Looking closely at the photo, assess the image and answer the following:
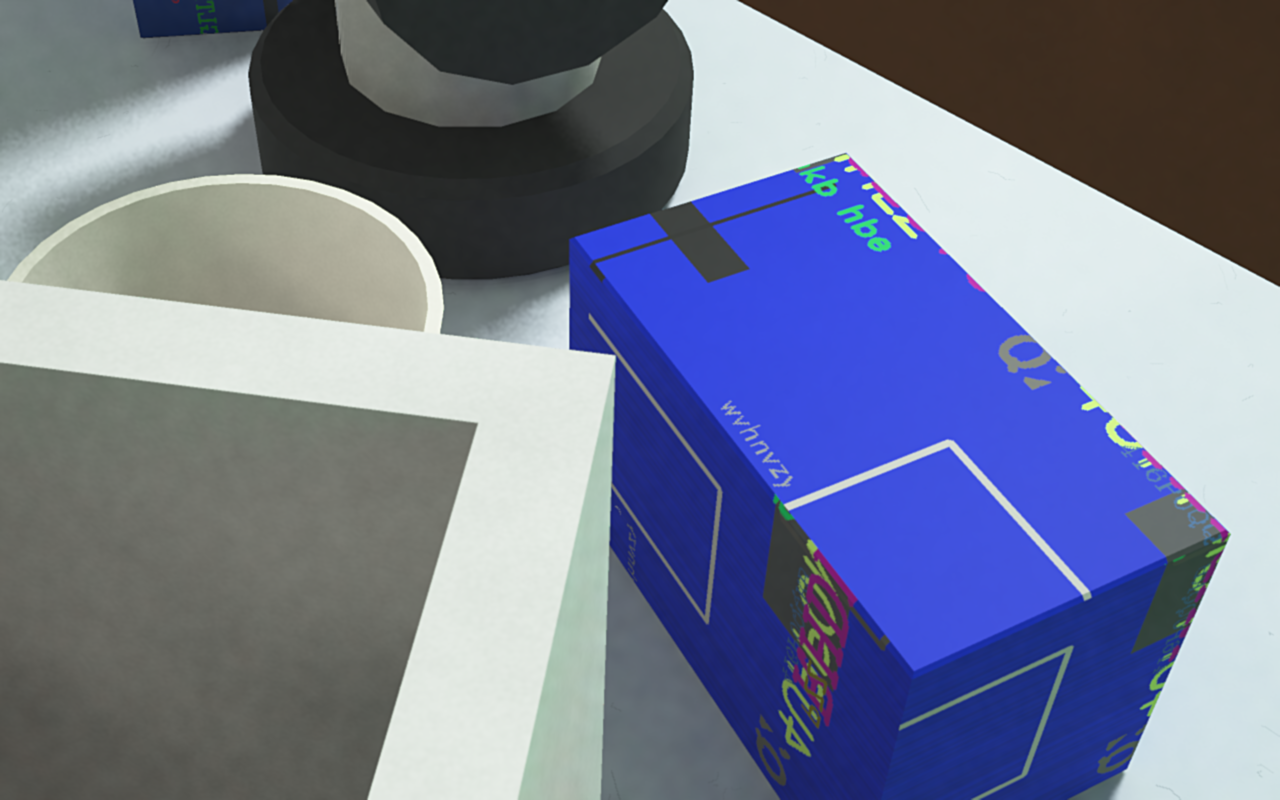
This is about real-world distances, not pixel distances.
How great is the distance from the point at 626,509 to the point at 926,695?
110 millimetres

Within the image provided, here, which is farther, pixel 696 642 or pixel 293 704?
pixel 696 642

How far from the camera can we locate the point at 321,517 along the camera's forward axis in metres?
0.203

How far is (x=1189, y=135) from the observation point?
2.431ft

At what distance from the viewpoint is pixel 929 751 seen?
299 mm

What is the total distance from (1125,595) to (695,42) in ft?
0.997

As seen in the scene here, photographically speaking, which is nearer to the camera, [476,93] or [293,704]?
[293,704]

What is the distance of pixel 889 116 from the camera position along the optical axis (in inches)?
20.61

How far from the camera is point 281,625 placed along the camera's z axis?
0.220 metres

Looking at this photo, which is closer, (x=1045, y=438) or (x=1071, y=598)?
(x=1071, y=598)

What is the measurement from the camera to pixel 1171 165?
0.756 metres

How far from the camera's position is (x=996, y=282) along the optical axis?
0.469 metres

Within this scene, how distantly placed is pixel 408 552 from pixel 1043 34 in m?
0.632

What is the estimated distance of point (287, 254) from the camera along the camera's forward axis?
1.191ft

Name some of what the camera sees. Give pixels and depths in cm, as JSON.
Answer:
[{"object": "box", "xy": [879, 501], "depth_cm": 30.2}]

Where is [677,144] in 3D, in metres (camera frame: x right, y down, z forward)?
(0.011, -0.073, 0.473)

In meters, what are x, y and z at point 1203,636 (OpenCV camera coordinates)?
(0.130, 0.054, 0.383)

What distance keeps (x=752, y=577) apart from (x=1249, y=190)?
0.496 metres
